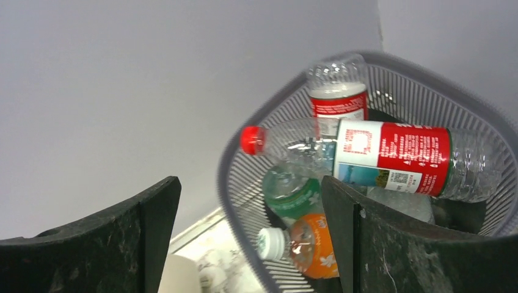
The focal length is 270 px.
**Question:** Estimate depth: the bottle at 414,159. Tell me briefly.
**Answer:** It's about 220 mm away.

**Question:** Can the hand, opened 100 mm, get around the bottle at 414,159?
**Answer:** Yes

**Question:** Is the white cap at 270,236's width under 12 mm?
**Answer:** No

